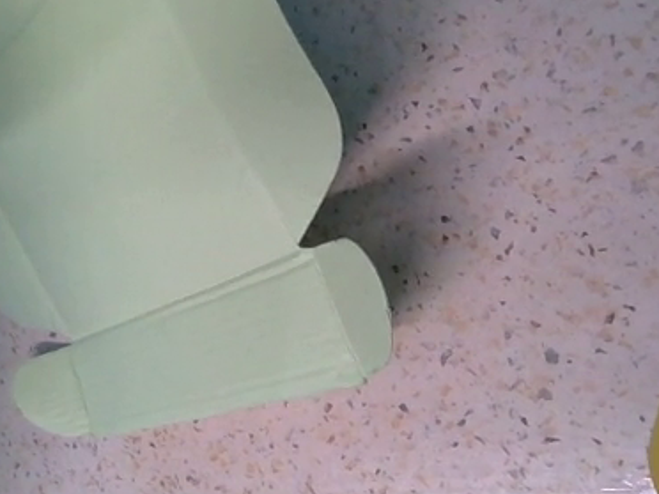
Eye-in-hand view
axial distance tip to the paper box at pixel (144, 158)	119 millimeters
side shift to align with the paper box at pixel (144, 158)	Left: 47 millimeters
